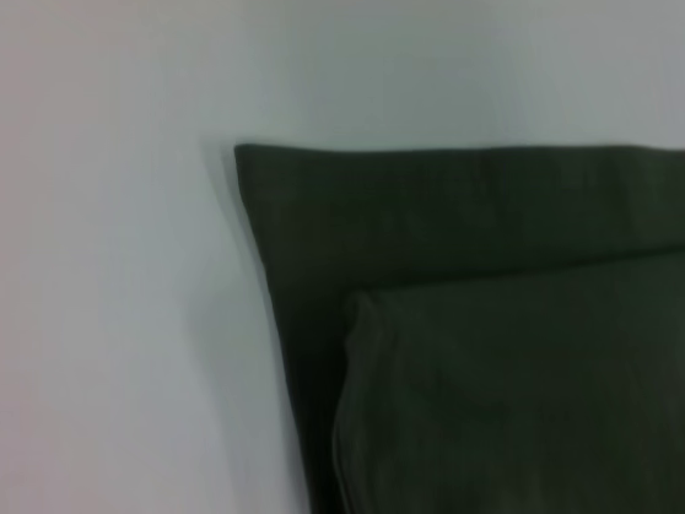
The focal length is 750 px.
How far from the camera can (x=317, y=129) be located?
0.913ft

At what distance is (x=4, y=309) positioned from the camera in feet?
0.698

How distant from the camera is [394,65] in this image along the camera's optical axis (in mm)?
304

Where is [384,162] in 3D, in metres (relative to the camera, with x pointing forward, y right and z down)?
(0.286, 0.016, -0.036)

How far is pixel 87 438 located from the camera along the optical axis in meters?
0.213

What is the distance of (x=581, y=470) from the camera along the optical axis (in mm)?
278

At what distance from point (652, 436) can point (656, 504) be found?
0.084 ft

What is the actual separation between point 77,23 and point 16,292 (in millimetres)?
95

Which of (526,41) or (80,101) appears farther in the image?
(526,41)

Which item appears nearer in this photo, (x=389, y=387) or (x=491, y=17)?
(x=389, y=387)

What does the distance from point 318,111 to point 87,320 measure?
116 mm

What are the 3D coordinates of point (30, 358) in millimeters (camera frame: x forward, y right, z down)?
(212, -89, 29)

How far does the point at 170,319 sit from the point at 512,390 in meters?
0.127

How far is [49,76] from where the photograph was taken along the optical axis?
24.0cm

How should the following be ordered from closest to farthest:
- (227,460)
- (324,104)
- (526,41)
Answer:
1. (227,460)
2. (324,104)
3. (526,41)

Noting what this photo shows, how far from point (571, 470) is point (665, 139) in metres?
0.176

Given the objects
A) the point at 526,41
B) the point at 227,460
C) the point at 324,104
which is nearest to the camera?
the point at 227,460

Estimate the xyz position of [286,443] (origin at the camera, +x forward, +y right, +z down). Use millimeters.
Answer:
(237, -18, 60)

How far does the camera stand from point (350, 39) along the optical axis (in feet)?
0.979

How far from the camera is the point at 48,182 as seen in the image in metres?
0.229

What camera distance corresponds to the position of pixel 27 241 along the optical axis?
0.221 m

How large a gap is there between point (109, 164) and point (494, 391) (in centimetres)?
15.4
